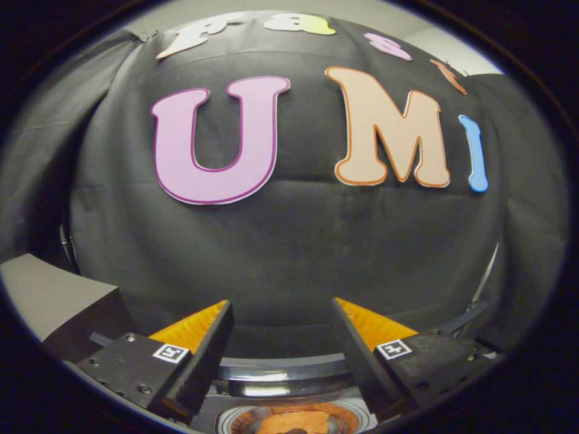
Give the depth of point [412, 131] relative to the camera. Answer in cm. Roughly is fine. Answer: Around 26 cm
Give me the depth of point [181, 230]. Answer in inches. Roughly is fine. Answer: Around 11 in
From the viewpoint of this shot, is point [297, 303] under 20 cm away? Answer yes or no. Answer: No
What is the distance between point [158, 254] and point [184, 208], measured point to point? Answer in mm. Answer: Around 108 mm
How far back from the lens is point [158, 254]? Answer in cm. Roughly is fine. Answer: Around 28 cm
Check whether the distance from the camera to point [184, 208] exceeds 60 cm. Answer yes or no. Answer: No
